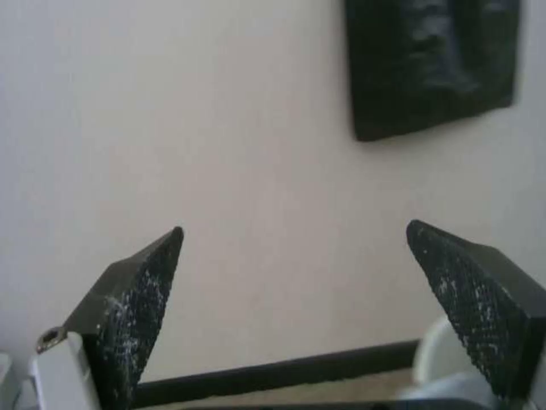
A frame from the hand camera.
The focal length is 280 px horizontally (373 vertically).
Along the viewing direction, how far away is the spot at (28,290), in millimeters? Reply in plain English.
Measured from the camera, the spot at (28,290) is 612 millimeters away.
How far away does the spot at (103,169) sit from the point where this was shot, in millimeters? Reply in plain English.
The distance from the camera to the spot at (103,169) is 526 millimeters.
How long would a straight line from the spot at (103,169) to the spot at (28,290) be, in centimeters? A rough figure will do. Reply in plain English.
The spot at (103,169) and the spot at (28,290) are 30 centimeters apart.
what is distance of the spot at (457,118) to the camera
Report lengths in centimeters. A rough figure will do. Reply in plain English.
Along the camera's viewing axis, the spot at (457,118) is 48 centimeters out.
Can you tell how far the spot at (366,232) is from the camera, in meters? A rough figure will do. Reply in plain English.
The distance from the camera to the spot at (366,232) is 0.56 meters.
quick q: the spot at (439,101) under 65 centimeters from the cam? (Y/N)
Y
